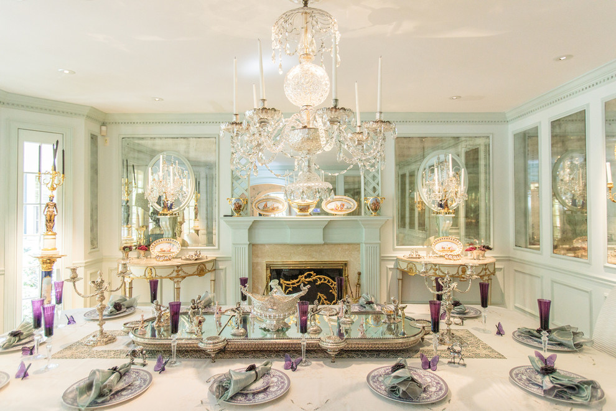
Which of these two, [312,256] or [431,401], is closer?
[431,401]

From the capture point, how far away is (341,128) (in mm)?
1760

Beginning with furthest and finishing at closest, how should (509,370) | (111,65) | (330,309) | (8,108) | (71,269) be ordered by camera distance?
(8,108) → (111,65) → (330,309) → (71,269) → (509,370)

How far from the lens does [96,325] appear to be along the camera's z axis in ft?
6.57

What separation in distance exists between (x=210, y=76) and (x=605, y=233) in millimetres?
3461

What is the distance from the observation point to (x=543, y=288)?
356 cm

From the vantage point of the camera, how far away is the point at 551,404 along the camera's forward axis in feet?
3.79

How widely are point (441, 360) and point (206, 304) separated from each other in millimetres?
1381

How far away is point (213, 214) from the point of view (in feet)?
13.7

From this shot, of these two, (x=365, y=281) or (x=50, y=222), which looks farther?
(x=365, y=281)

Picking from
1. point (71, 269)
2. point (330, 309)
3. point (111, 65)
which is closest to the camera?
point (71, 269)

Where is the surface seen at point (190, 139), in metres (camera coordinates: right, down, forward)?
(-1.38, -0.77, 4.20)

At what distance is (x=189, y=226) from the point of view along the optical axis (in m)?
4.17

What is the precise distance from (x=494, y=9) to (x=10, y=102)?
4.14m

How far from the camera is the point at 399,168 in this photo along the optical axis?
13.7 feet

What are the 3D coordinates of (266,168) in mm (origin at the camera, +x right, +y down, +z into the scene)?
(-495, -436, 4223)

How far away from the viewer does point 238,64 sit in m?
2.79

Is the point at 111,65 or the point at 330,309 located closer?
the point at 330,309

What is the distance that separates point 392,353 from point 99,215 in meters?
3.77

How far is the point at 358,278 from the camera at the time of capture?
4066 millimetres

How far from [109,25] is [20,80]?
1539 millimetres

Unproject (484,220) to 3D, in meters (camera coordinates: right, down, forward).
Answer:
(2.05, 0.17, 4.16)

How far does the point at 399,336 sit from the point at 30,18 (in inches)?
106
